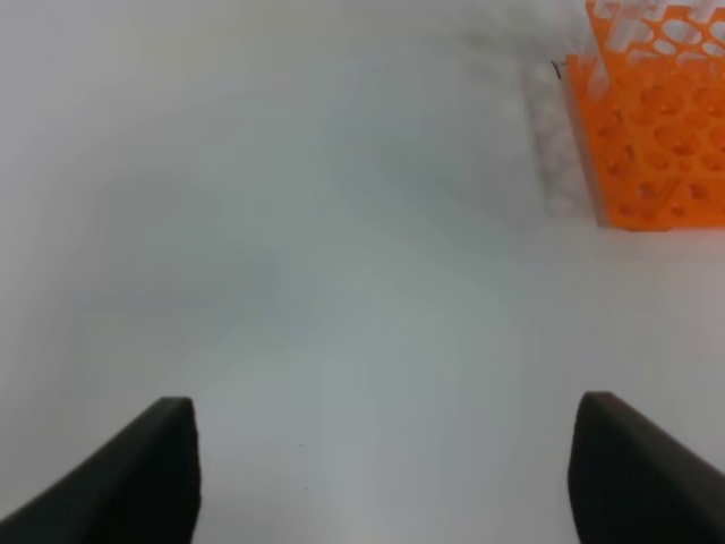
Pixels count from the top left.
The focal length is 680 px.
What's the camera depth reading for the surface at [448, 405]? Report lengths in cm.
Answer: ~33 cm.
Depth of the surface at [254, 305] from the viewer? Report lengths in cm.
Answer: ~36 cm.
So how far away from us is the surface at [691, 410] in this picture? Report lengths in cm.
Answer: ~34 cm.
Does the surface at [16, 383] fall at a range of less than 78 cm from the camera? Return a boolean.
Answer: True
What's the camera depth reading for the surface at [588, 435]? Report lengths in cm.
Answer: ~11 cm.
